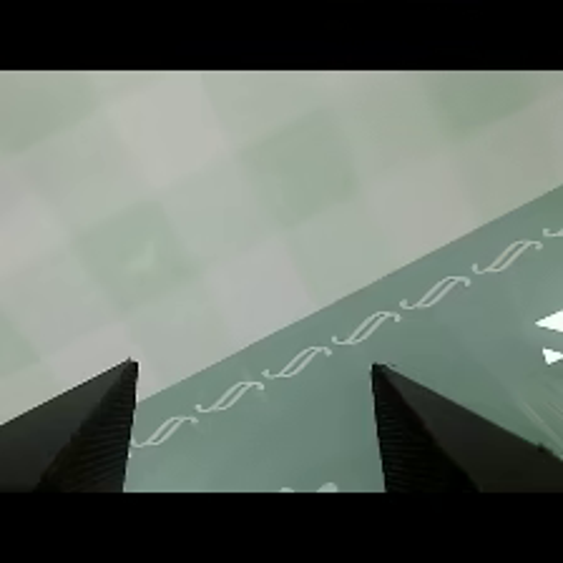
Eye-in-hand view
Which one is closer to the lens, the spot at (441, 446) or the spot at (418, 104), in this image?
spot at (441, 446)
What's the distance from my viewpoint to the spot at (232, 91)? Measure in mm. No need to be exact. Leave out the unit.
237
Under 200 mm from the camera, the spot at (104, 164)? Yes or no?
No
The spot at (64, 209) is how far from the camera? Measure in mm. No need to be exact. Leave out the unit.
244
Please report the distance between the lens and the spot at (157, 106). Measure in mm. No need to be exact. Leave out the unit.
236
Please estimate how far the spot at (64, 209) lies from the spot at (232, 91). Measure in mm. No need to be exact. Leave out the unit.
82
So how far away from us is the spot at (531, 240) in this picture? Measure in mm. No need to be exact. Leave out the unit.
267
